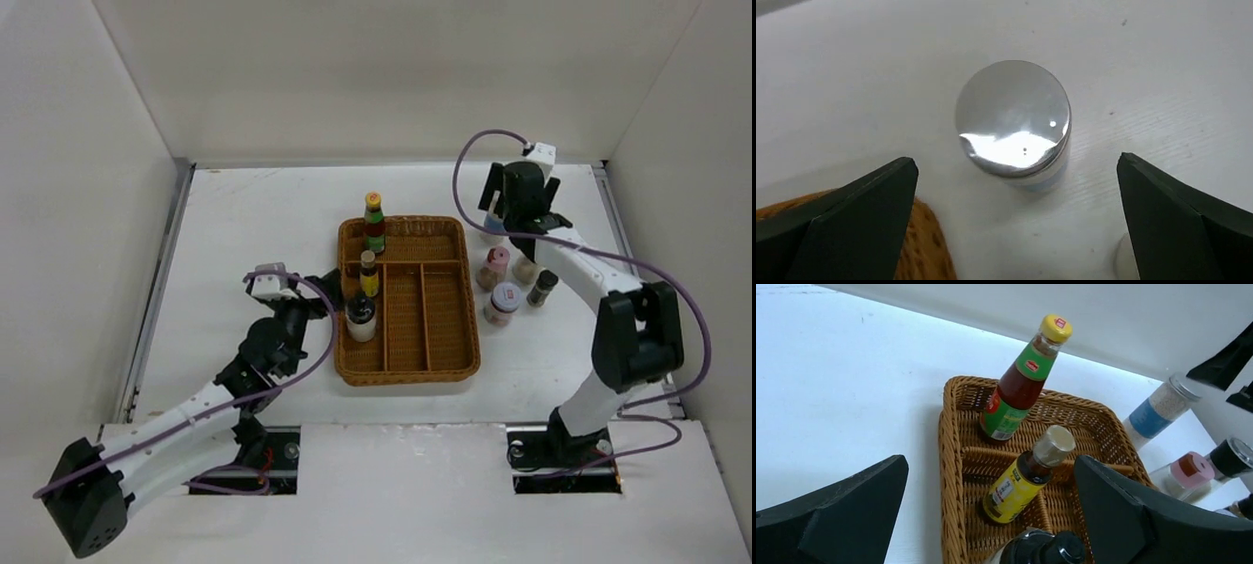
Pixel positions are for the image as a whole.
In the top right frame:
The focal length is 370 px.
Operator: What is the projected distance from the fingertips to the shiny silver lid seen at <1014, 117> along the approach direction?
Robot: around 0.034m
